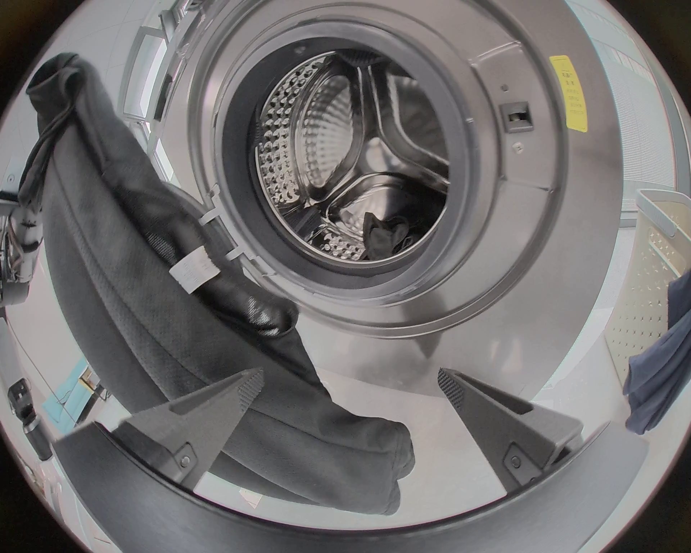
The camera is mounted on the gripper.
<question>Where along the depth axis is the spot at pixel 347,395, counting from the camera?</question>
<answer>42.8 cm.</answer>
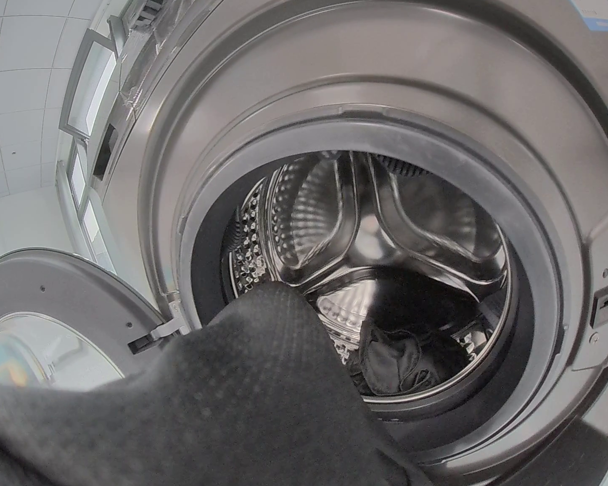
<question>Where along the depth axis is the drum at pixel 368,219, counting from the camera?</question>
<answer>38.2 cm.</answer>
